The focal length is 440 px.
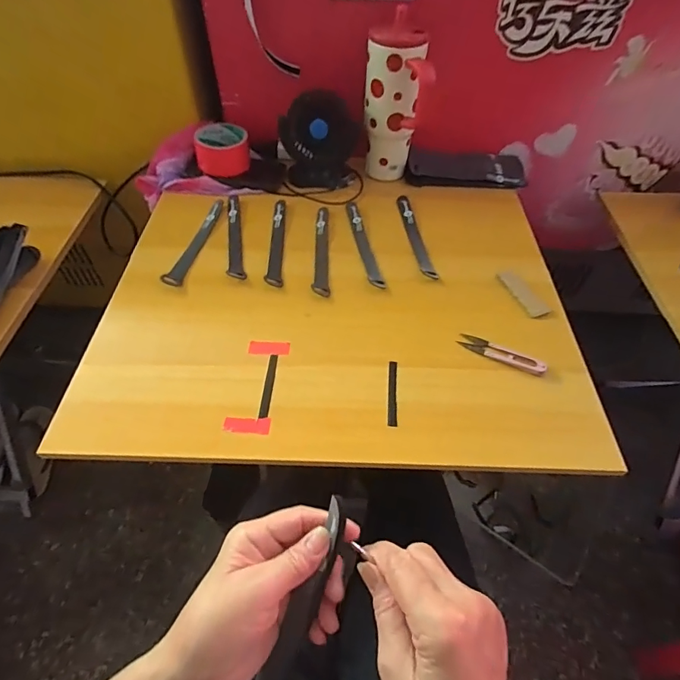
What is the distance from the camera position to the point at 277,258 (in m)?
0.634

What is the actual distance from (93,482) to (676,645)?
1191 millimetres

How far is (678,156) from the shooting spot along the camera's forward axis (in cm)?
78.7

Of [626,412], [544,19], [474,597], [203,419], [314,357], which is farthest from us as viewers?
[626,412]

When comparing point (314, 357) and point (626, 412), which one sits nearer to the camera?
point (314, 357)

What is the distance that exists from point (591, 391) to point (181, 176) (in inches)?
27.24

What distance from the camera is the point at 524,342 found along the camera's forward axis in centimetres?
53.6

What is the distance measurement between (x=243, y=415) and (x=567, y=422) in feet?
1.140

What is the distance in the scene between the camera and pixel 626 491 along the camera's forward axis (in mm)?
932

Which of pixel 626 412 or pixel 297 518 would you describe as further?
pixel 626 412

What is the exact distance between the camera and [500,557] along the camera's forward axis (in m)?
0.898

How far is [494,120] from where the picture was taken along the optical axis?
772mm

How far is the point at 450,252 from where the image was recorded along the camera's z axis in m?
0.652

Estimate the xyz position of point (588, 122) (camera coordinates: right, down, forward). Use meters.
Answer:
(0.425, -0.371, 0.752)

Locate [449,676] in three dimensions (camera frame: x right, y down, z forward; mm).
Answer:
(57, 176, 230)

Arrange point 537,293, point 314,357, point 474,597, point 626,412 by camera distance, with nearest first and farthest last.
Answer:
point 474,597
point 314,357
point 537,293
point 626,412

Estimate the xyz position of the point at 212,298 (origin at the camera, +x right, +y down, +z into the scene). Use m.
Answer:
(-0.169, -0.056, 0.584)

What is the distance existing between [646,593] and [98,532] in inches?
43.51

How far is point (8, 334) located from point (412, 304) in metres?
0.570

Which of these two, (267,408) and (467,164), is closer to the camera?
(267,408)

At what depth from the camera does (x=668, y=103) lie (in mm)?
714

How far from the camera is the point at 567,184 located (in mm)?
848
